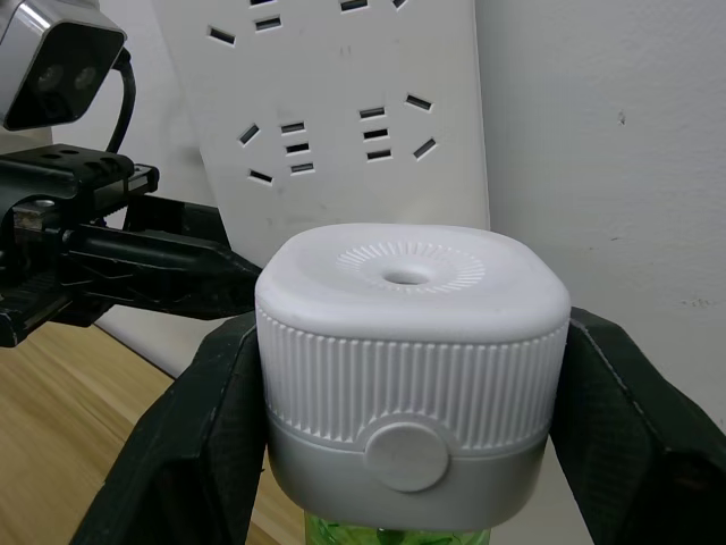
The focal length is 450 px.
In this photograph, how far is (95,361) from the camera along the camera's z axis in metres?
0.473

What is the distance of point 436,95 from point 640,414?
8.9 centimetres

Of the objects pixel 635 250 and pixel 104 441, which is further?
pixel 104 441

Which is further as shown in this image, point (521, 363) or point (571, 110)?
point (571, 110)

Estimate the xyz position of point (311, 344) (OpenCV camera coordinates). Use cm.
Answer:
(-0.8, 1.1, 6.7)

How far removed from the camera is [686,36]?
118mm

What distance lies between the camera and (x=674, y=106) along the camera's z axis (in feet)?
0.414

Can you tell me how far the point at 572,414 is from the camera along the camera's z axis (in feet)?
0.254

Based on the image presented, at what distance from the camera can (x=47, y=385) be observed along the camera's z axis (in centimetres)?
44.6

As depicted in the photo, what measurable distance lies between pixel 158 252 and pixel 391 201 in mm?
73

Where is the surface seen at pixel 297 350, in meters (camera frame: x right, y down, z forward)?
(-0.010, 0.012, 0.068)

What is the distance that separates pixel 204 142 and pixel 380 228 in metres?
0.060

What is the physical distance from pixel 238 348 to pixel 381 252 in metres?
0.037

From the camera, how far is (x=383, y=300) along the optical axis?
6.9 cm

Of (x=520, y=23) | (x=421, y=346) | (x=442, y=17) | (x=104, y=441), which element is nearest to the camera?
(x=421, y=346)

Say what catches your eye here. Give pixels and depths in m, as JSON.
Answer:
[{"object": "mosquito repellent heater", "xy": [411, 353], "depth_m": 0.065}]

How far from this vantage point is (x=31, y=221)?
132 mm

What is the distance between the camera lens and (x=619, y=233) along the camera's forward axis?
0.490 feet
